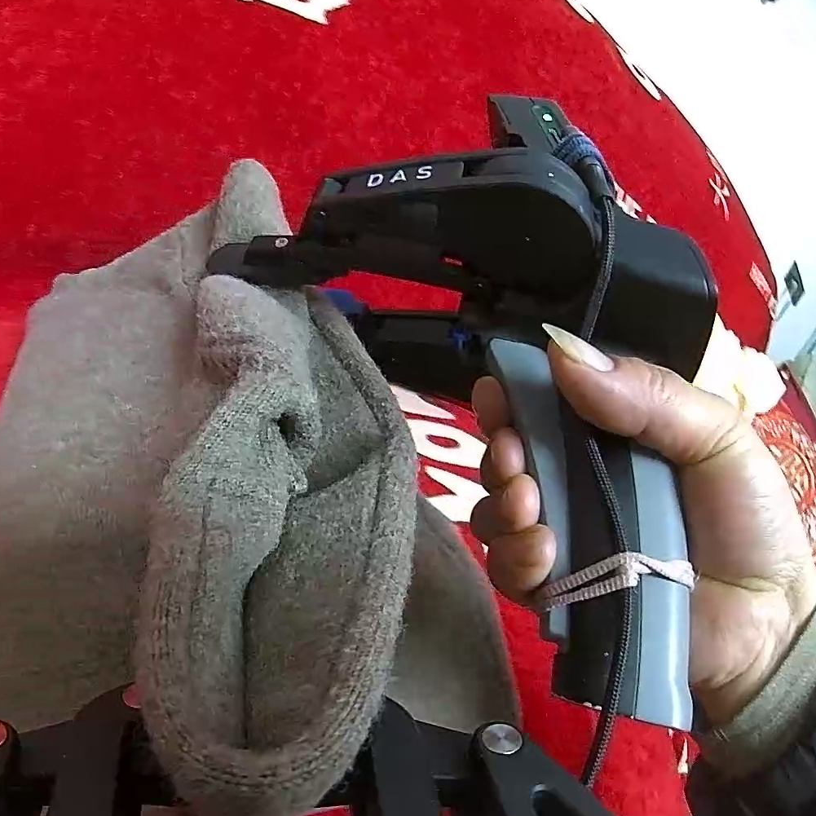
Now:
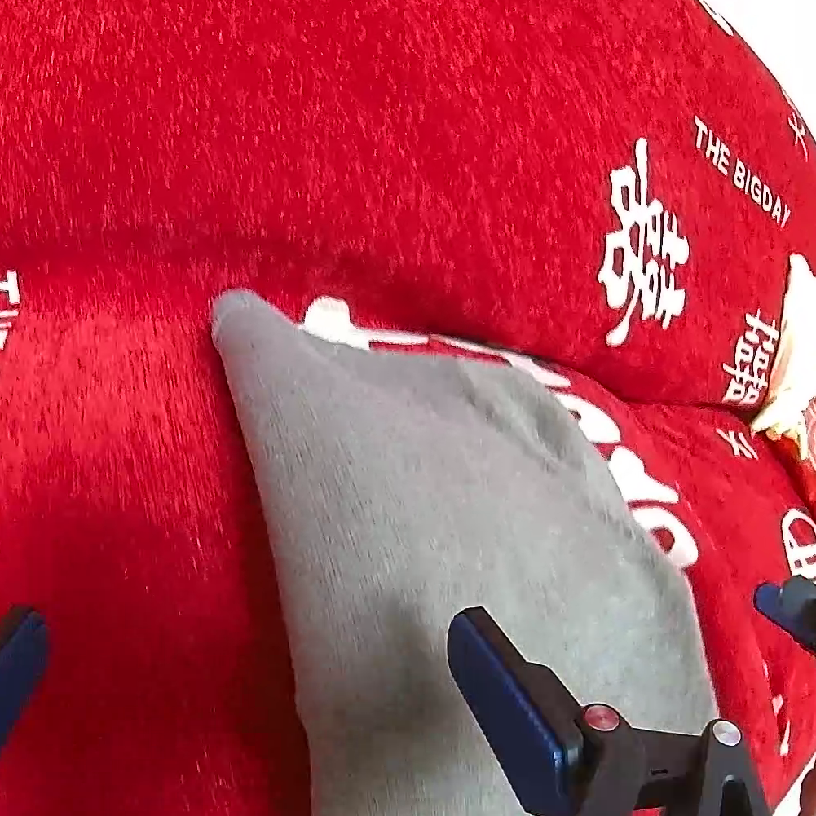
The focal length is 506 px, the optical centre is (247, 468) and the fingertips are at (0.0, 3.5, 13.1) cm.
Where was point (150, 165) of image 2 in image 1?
[72, 188]
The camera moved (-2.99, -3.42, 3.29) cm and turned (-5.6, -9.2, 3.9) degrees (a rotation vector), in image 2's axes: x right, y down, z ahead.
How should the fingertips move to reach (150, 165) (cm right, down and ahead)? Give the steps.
Match in image 1: (72, 188)
Lens distortion: too large to triangulate
Estimated depth ≈ 26.9 cm
Right of the camera ≈ -6.0 cm
Down from the camera ≈ -18.8 cm
From the fingertips = (right, down, depth) - fingertips = (-6.0, -18.8, 26.9) - (0.0, 3.5, 13.1) = (-6.0, -22.3, 13.8) cm
Between the fingers? no
